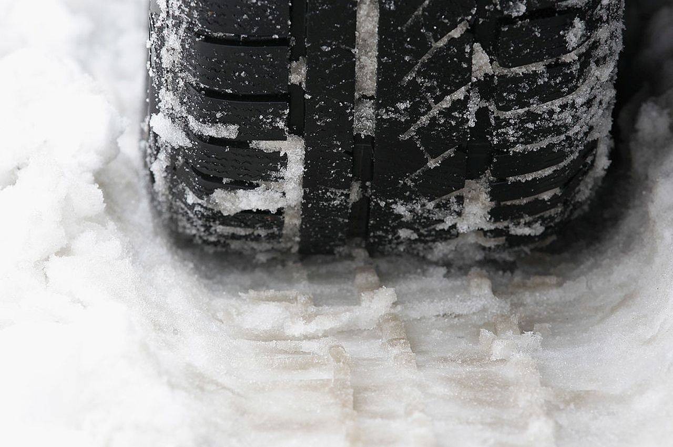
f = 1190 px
1. How long is the tread block located at <544, 122>?
A: 2.0 inches
B: 1.2 inches
C: 0.7 inches
D: 0.4 inches
A
2. What's the distance to the tread block located at <544, 122> from the camera position?
A: 20.2 inches
B: 41.7 inches
A
